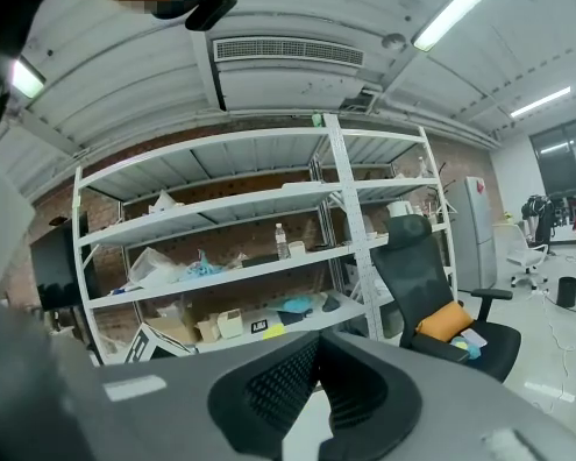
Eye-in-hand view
Relative to the camera, is the spot at pixel (x=182, y=171) farther off than the black office chair at (x=435, y=286)? Answer in JSON.
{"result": true}
What is the distance between the black office chair at (x=435, y=286) and the spot at pixel (x=442, y=133), measured point to point, in m? Answer in JSON.
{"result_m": 2.81}
Depth check: is the spot at pixel (x=300, y=153) in front of the spot at pixel (x=269, y=125) from the camera's point of view? Answer in JSON.
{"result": true}
What depth does the camera see the spot at pixel (x=418, y=149) at, in m? Answer in JSON.
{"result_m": 2.04}
Which of these two is further from the camera: the spot at pixel (x=297, y=318), the spot at pixel (x=442, y=133)? Answer in JSON.
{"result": "spot at pixel (x=442, y=133)"}
Distance of the spot at pixel (x=269, y=125) relative to the spot at pixel (x=297, y=318), in m? Answer in JSON.
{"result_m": 1.89}
